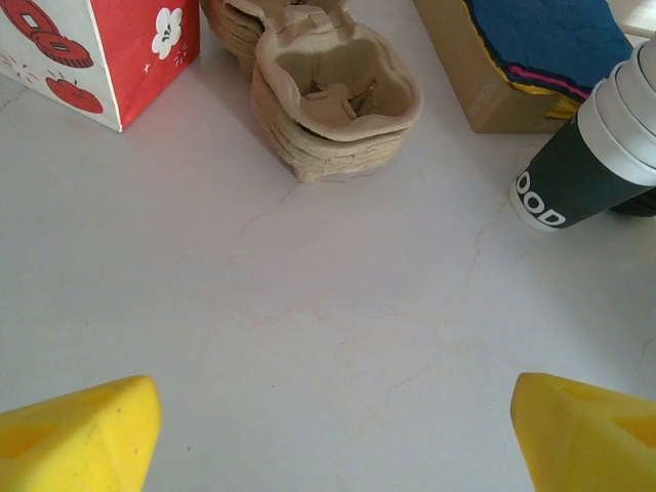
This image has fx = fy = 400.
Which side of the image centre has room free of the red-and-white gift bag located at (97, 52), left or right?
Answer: Right
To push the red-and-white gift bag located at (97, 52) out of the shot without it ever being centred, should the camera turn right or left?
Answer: Right
